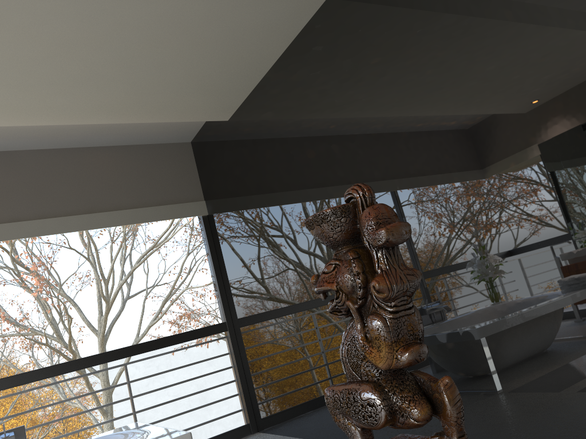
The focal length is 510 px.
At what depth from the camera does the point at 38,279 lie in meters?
12.8

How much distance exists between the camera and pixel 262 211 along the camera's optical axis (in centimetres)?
423

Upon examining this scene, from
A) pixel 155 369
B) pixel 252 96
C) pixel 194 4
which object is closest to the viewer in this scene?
pixel 194 4

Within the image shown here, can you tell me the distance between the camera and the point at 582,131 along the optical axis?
76.8 inches

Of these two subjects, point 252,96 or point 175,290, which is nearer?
point 252,96

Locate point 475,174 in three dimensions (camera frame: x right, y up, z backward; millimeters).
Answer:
(860, 190, -2386)

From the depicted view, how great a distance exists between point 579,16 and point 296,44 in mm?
1969

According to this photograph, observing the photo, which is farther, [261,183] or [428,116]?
[261,183]

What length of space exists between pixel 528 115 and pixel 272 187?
88.2 inches

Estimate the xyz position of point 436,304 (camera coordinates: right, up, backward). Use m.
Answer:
(0.76, -0.48, -2.69)

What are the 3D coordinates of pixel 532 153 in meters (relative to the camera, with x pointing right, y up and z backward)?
(1.01, 0.26, -2.13)

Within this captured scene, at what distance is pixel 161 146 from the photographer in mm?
5220

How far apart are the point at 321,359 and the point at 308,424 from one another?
66 centimetres

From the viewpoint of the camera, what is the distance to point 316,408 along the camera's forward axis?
387cm

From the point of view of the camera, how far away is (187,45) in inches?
129

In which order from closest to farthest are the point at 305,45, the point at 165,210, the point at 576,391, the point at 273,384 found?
the point at 576,391 → the point at 305,45 → the point at 273,384 → the point at 165,210

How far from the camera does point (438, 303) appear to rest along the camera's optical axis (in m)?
2.68

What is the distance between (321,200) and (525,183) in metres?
1.53

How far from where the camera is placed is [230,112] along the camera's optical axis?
443 cm

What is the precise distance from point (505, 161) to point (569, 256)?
48 cm

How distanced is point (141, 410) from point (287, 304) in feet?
14.9

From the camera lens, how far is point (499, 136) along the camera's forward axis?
2.26 m

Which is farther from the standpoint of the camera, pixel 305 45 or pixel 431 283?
pixel 305 45
